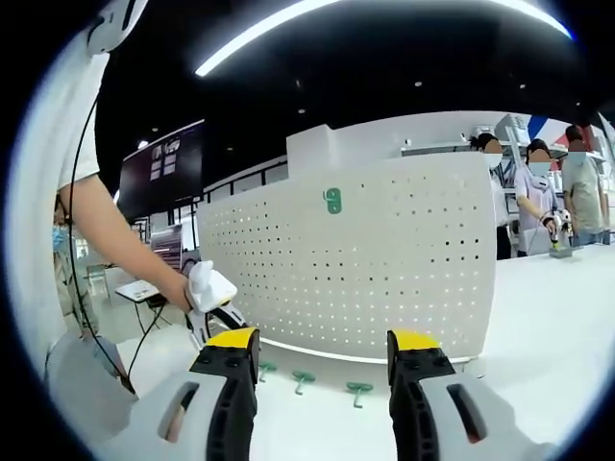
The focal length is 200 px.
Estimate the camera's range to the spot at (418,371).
6.0cm
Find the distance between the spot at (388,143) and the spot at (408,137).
30.9cm
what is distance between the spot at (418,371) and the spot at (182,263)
87.5cm
